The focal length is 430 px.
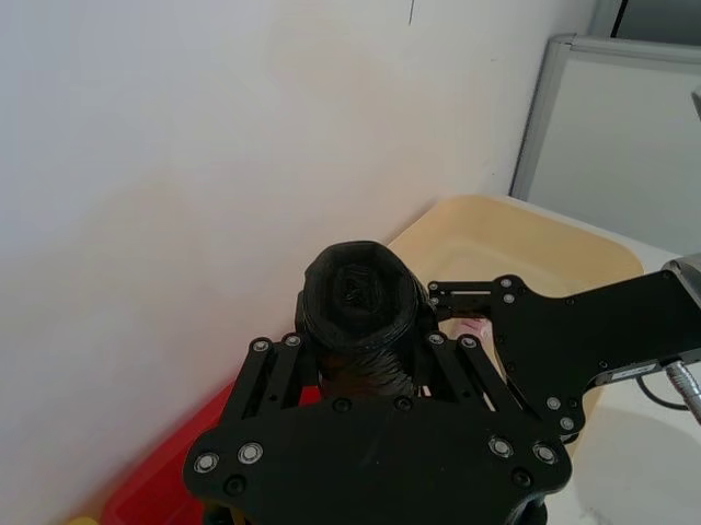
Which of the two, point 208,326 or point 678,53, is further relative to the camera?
point 678,53

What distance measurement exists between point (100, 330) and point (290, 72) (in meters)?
0.22

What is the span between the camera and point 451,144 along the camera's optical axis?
601mm

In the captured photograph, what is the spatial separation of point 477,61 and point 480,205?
191 millimetres

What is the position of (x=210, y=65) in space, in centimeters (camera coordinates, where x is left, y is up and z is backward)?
(8.3, 12.0, -25.7)

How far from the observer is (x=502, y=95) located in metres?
0.69

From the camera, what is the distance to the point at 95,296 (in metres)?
0.25

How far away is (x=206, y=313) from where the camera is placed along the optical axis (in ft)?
1.10

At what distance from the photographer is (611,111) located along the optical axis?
786 millimetres

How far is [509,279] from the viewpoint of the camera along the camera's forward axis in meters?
0.23

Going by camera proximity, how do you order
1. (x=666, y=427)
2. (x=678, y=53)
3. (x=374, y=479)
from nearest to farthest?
(x=374, y=479), (x=666, y=427), (x=678, y=53)

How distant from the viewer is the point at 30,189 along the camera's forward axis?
0.21 meters

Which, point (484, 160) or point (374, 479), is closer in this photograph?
point (374, 479)

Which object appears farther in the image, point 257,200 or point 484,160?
point 484,160

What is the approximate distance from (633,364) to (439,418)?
12.2cm

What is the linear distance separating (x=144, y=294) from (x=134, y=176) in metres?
0.08

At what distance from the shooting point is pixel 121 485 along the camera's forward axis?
327 millimetres

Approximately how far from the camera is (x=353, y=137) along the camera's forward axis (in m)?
0.40

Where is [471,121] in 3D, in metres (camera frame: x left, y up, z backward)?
(-0.179, 0.209, -0.629)

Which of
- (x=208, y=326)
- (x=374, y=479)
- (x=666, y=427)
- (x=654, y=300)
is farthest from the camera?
(x=666, y=427)

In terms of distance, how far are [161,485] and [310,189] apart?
10.39 inches

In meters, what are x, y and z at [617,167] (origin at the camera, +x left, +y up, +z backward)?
(-0.518, 0.187, -0.826)

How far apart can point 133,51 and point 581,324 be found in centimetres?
26.0
